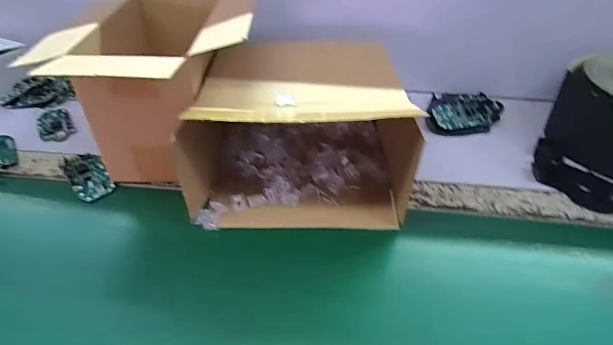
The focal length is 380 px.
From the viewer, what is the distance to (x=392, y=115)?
34.4 cm

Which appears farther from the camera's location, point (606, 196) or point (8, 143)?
point (8, 143)

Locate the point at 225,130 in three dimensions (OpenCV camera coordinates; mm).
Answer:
(-113, -59, 529)

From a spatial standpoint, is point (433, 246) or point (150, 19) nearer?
point (433, 246)

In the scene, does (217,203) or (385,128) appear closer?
(217,203)

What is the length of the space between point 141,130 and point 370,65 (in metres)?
0.30

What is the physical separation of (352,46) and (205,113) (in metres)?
0.25

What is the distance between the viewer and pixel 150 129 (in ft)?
1.39

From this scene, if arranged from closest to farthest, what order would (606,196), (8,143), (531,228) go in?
1. (531,228)
2. (606,196)
3. (8,143)

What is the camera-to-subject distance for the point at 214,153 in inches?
19.87

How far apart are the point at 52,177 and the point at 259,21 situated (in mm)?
552

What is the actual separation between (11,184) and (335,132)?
444 millimetres

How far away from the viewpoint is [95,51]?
43.0cm

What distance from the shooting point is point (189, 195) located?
407 mm

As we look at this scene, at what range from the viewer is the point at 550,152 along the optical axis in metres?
0.54

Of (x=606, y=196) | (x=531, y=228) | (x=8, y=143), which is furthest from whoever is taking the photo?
(x=8, y=143)

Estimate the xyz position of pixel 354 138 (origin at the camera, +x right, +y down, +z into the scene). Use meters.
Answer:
(0.070, -0.048, 0.541)

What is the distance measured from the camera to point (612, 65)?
526mm

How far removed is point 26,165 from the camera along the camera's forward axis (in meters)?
0.50

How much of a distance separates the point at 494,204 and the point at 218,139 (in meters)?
0.36

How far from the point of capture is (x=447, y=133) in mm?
573

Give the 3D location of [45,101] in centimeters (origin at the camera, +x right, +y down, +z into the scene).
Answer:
(-41.3, -11.2, 59.4)

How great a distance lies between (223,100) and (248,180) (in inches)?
4.82
